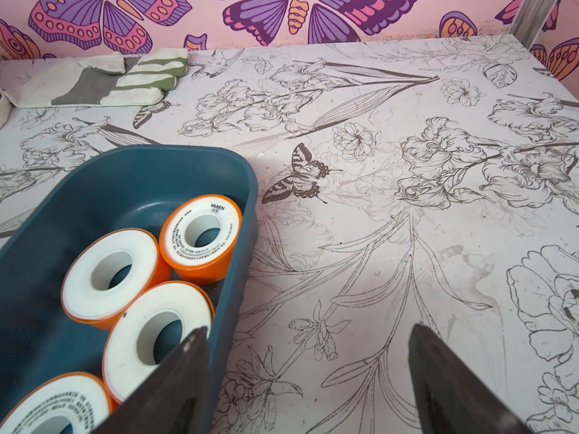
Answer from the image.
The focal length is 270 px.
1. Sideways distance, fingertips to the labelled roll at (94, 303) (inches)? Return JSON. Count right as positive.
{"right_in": -6.2}
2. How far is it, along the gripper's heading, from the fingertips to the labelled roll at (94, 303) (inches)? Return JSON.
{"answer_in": 3.0}
